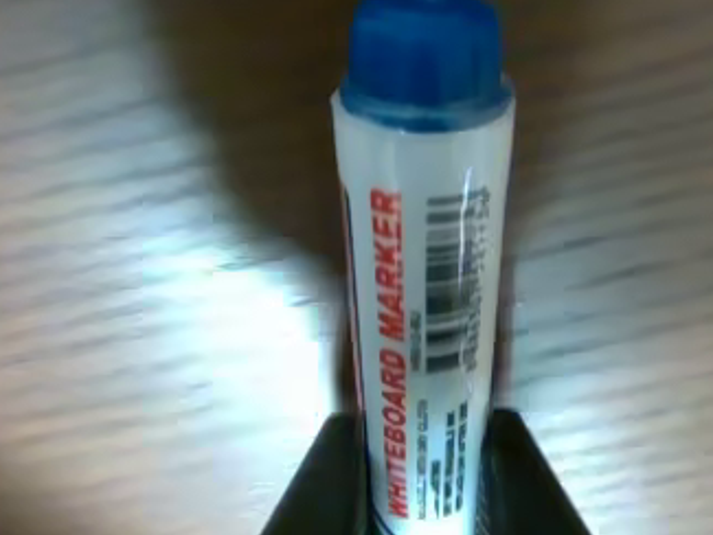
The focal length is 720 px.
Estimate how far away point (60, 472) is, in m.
0.105
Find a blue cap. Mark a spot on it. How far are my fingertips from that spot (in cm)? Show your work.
Where the fingertips would meet: pixel (415, 468), depth ≈ 9.5 cm
Blue cap: pixel (426, 86), depth ≈ 5.5 cm
Forward = object depth - fingertip depth = 5.5 - 9.5 = -4.0 cm
Right of the fingertips ≈ 0.1 cm
Down from the fingertips ≈ -4.4 cm
Distance = sqrt(forward^2 + right^2 + down^2) = sqrt((-4.0)^2 + 0.1^2 + (-4.4)^2) = 5.9 cm
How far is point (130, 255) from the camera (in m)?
0.083
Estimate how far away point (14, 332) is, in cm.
8.9
